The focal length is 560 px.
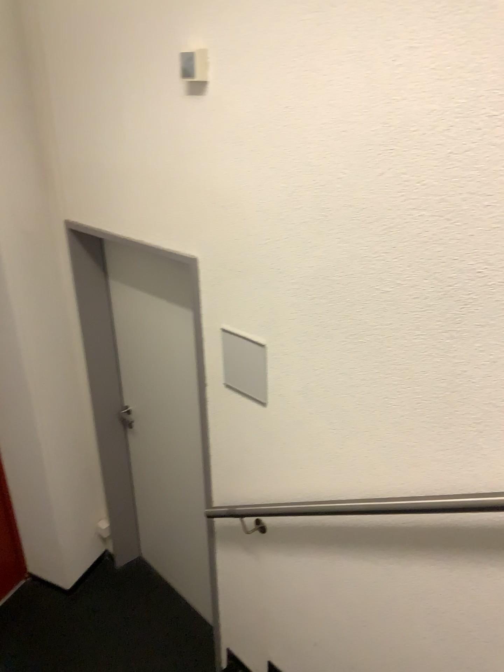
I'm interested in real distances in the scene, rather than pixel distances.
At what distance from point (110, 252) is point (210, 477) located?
108cm

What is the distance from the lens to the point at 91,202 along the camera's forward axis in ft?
7.31

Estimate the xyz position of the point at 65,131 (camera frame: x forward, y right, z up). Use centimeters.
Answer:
(224, -74, 79)

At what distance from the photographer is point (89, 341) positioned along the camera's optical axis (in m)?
2.76

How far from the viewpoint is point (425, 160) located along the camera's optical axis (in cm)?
116

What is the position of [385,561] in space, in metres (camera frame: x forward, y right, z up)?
(1.58, 0.38, -0.66)

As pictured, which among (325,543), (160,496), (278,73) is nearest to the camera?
(278,73)

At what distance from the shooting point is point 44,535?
292 cm

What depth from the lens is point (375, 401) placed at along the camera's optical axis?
1.44 m

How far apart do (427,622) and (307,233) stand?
1.10m

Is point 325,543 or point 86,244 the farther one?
point 86,244

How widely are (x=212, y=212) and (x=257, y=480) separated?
2.99 feet

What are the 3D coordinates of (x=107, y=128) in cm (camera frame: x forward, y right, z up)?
(200, -51, 71)

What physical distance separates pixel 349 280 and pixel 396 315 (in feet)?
0.50

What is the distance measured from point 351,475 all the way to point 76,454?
1.88m

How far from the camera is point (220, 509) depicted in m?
2.14

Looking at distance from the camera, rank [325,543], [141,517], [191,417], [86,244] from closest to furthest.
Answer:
1. [325,543]
2. [191,417]
3. [86,244]
4. [141,517]

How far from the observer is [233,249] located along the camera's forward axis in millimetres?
1679

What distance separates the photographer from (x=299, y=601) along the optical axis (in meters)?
1.94

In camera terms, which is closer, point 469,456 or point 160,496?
point 469,456

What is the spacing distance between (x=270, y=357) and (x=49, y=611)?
223 cm

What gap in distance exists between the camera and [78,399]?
2889 mm

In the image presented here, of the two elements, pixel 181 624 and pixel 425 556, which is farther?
pixel 181 624
